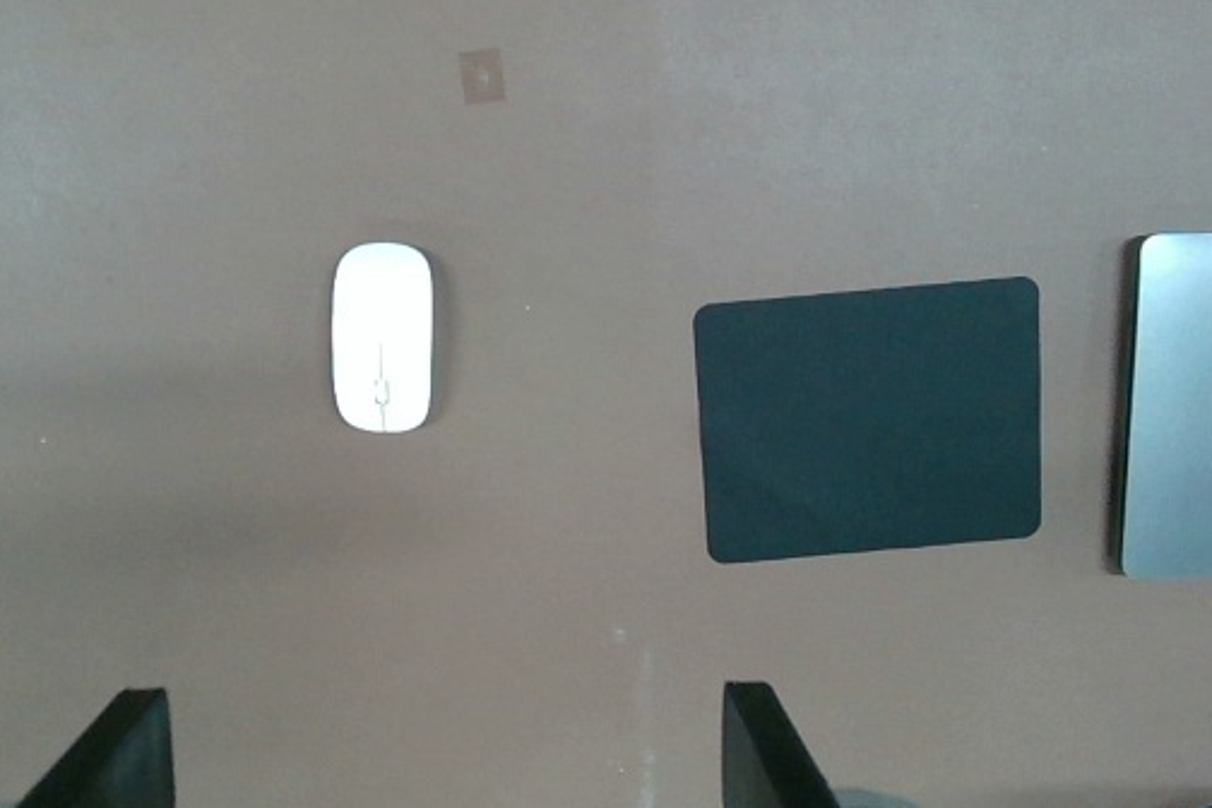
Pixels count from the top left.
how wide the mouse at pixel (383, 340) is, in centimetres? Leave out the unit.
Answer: 6.1
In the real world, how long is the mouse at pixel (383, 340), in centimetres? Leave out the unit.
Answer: 11.0
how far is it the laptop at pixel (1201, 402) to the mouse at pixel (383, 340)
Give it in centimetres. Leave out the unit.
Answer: 49.1
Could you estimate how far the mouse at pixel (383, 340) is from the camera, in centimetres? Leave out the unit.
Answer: 54.5
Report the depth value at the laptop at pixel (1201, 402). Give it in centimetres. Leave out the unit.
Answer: 55.5
